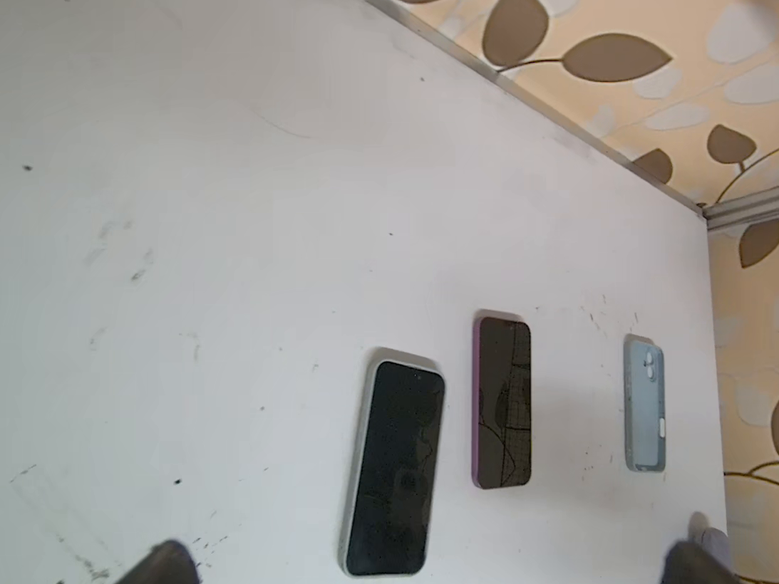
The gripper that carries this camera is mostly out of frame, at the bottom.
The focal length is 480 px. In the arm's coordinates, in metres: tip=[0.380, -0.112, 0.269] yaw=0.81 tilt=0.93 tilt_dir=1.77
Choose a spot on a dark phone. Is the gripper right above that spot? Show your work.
Dark phone: at (392, 504)
Where the gripper would land: (165, 478)
Offset right in the image ≈ 0.157 m
Offset up in the image ≈ -0.026 m
Image right, in the arm's axes = (cos(yaw), sin(yaw)) = (cos(0.81), sin(0.81)) = (0.689, 0.724)
Image up, in the arm's axes = (-sin(yaw), cos(yaw)) = (-0.724, 0.689)
Move = offset right · image right + offset up · image up = 0.157 · (0.689, 0.724) + (-0.026) · (-0.724, 0.689) = (0.127, 0.096) m
Target = tip + move = (0.380, -0.112) + (0.127, 0.096) = (0.507, -0.016) m
Distance to move = √(0.127² + 0.096²) = 0.159 m
Lined up (within 0.02 m)? 0.159 ≥ 0.02, so no
